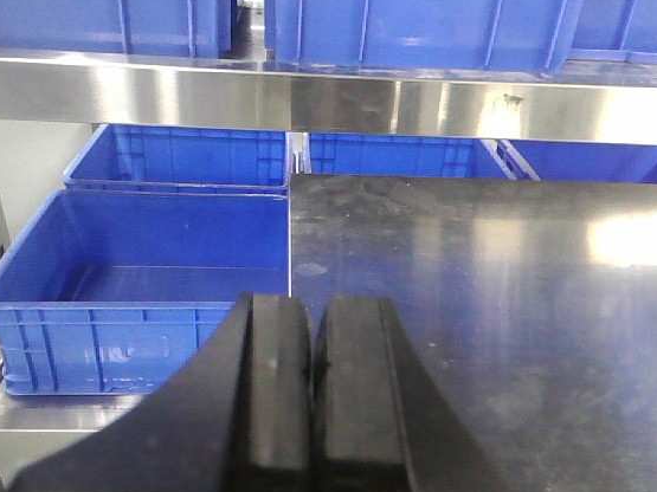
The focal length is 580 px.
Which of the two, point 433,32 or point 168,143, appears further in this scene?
point 168,143

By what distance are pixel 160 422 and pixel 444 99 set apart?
0.55m

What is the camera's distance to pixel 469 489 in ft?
0.23

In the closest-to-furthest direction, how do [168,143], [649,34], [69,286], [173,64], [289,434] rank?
[289,434] → [173,64] → [649,34] → [69,286] → [168,143]

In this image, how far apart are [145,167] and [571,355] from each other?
1160 millimetres

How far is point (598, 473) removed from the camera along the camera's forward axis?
12.84 inches

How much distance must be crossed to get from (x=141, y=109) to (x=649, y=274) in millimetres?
469

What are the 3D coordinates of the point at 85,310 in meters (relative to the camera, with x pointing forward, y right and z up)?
(0.771, -0.321, -0.085)

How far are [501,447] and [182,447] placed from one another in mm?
300

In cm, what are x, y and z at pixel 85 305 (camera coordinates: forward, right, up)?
(77.1, -32.1, -7.9)

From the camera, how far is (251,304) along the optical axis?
0.370ft

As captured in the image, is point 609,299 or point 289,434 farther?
point 609,299

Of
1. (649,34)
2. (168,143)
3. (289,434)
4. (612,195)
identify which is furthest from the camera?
(168,143)

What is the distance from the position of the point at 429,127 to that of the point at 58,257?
0.73 metres

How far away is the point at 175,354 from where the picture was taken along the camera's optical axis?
0.83 metres

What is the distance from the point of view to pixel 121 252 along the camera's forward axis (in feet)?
3.63

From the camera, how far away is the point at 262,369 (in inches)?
3.82

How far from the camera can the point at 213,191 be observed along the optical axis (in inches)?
41.68

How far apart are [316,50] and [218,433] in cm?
58.6

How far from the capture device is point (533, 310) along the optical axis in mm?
440

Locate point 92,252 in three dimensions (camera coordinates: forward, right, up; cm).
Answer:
(110.2, -44.8, -1.2)

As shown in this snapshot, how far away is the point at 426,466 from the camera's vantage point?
0.240 ft
